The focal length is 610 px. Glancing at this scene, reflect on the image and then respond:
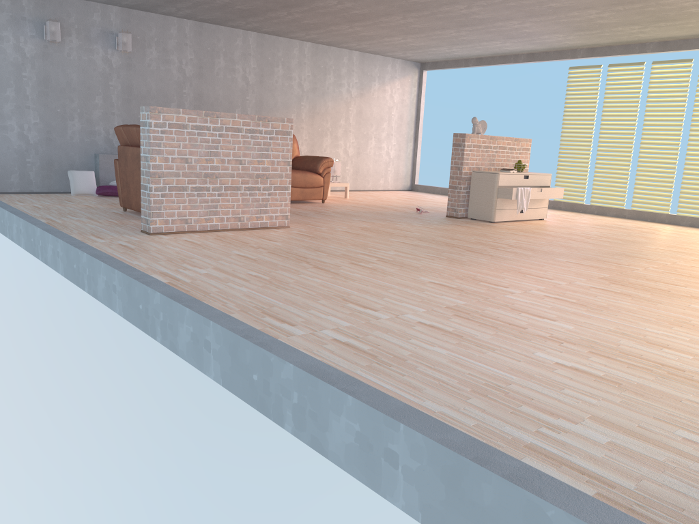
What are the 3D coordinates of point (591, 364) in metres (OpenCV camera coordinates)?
(1.00, 0.43, 2.51)

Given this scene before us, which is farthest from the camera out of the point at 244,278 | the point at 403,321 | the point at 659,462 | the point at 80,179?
the point at 80,179

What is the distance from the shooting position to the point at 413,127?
39.1 feet

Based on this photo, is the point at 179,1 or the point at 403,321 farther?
the point at 179,1

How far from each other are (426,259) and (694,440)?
9.55 feet

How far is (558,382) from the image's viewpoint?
2.29 m

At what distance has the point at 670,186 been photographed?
8.42 meters

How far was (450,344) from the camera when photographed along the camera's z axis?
2.66 metres

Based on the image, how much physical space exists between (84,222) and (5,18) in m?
3.47

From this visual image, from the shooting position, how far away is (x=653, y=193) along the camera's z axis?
8613 millimetres

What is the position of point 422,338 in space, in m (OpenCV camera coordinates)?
(0.33, 0.34, 2.74)

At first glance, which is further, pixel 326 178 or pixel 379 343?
pixel 326 178

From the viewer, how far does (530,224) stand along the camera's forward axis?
24.4 ft

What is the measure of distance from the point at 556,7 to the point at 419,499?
662 centimetres

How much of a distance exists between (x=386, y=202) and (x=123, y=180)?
4.15 m

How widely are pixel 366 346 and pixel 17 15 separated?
709 cm

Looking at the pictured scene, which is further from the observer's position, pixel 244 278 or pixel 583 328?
pixel 244 278

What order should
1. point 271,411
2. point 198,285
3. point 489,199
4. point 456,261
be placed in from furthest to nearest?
1. point 489,199
2. point 456,261
3. point 198,285
4. point 271,411

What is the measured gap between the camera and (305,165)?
867 centimetres

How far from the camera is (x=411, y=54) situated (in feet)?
35.1

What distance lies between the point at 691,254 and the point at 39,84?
769 centimetres

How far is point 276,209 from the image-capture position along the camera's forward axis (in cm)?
585

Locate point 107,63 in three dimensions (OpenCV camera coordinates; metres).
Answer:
(-3.23, -2.64, 8.07)
